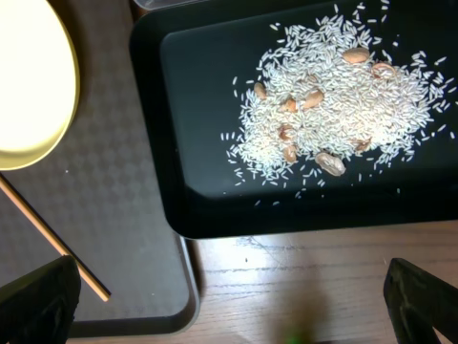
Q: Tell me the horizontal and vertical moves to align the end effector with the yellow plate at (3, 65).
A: 21.6 cm left and 4.1 cm up
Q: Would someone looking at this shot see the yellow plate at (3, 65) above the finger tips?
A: yes
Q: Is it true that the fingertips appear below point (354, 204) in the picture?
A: yes
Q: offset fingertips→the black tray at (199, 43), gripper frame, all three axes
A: 2.5 cm left, 6.0 cm up and 21.3 cm forward
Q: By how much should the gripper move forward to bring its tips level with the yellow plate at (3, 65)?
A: 23.4 cm
